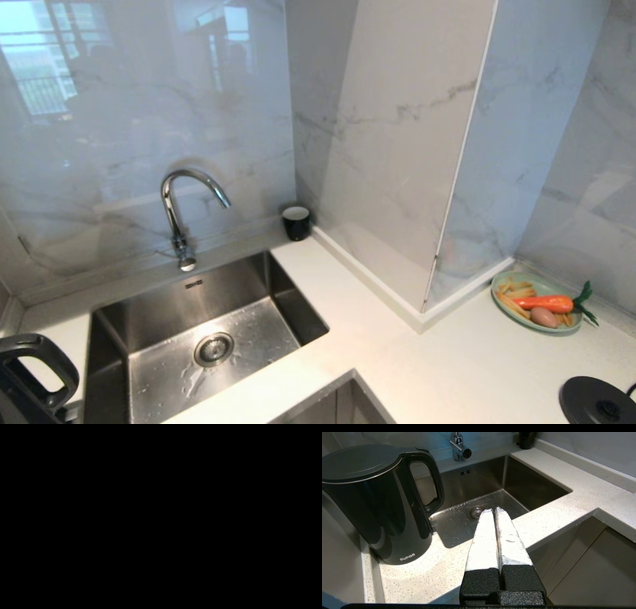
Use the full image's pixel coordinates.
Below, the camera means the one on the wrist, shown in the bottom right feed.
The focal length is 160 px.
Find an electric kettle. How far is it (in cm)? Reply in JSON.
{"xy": [376, 506], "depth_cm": 26.4}
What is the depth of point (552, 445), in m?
0.776
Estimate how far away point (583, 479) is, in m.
0.634
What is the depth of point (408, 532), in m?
0.337
